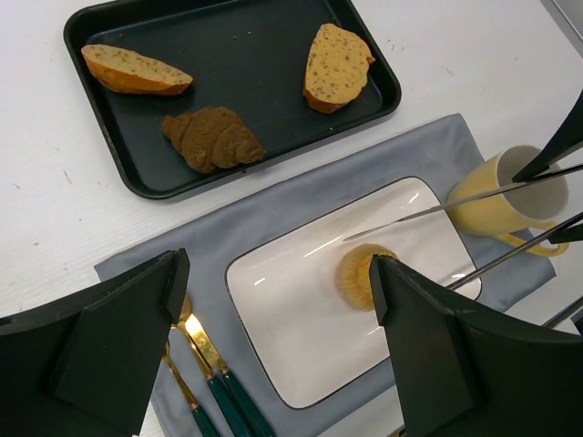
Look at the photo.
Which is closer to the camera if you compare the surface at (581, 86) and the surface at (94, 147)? The surface at (94, 147).
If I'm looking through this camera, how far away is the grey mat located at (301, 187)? Roughly 391 millimeters.
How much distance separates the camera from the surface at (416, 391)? Roughly 102 millimeters.
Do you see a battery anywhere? No.
